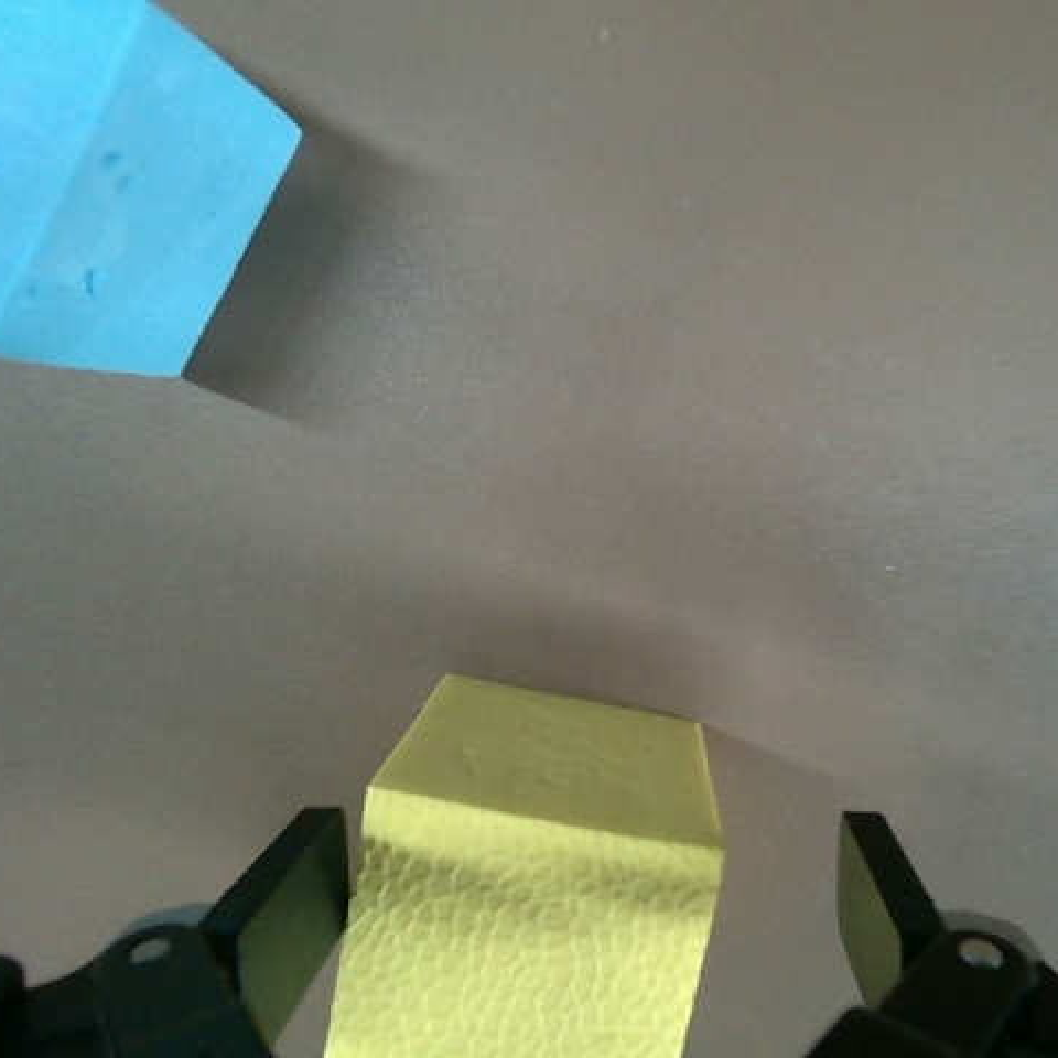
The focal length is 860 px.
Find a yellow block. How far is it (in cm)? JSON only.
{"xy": [534, 904], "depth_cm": 14.0}
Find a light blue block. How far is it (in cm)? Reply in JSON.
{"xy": [113, 164], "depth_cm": 13.4}
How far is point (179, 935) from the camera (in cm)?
10.8
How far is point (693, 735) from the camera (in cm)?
19.2
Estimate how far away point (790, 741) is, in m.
0.202
